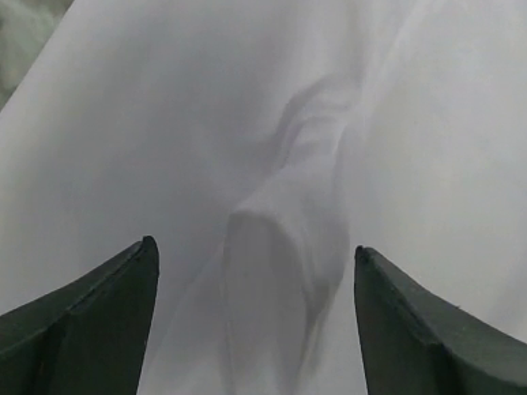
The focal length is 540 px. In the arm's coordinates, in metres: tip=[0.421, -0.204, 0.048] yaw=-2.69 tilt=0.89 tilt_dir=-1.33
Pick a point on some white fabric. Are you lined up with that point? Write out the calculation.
White fabric: at (436, 64)
Going straight down, the gripper lands at: (234, 243)
Offset right in the picture ≈ 0.075 m
Offset up in the picture ≈ 0.065 m
Picture right, in the arm's axes = (cos(yaw), sin(yaw)) = (cos(-2.69), sin(-2.69)) = (-0.900, -0.436)
Picture up, in the arm's axes = (-sin(yaw), cos(yaw)) = (0.436, -0.900)
Move = offset right × picture right + offset up × picture up = 0.075 × (-0.900, -0.436) + 0.065 × (0.436, -0.900) = (-0.039, -0.091) m
New position = tip + move = (0.421, -0.204) + (-0.039, -0.091) = (0.382, -0.295) m
Length of the move = √((-0.039)² + (-0.091)²) = 0.099 m
Lined up (within 0.02 m)? 0.099 ≥ 0.02, so no
